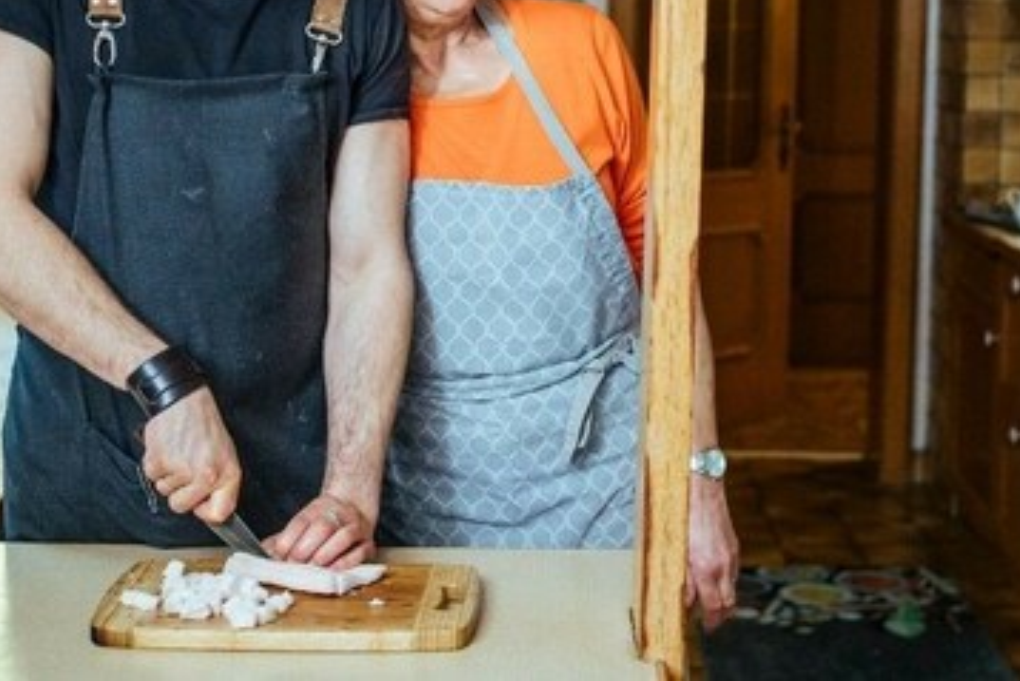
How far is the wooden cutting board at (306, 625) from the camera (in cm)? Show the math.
Edges: (98, 603), (483, 603)
Actual size: about 32.9 cm
Apparent size = 483 - 98 = 385 px
Focal length: about 2090 px
Depth = focal length * actual size / apparent size = 2090 * 32.9 / 385 = 178.6 cm
